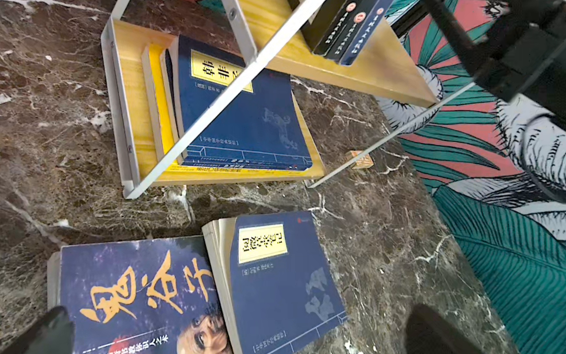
The nearer to the camera, of the surface at column 289, row 158 and the surface at column 370, row 245, is the surface at column 289, row 158.
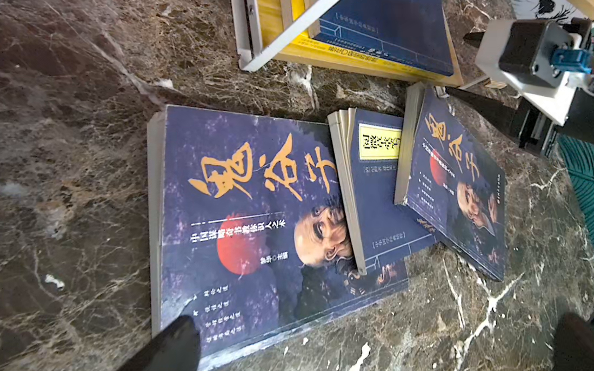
The nearer to the camera, of the surface at column 274, row 191 and the surface at column 398, row 285, is the surface at column 274, row 191.
